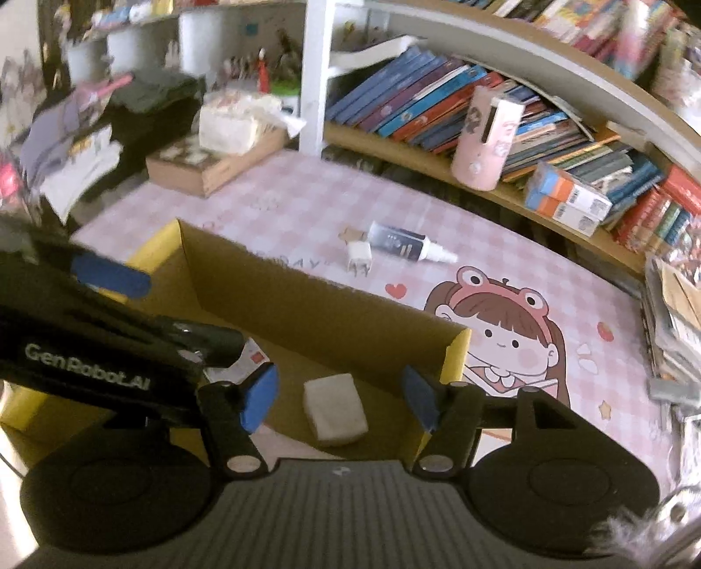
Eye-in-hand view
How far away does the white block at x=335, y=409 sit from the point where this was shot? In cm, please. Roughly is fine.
24 cm
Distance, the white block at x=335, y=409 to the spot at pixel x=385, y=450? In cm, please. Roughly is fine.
6 cm
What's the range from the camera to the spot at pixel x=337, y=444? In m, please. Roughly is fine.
0.24 m
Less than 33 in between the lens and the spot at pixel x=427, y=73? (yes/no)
yes
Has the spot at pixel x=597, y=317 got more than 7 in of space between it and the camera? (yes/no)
yes
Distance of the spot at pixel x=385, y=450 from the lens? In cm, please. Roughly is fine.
25 cm
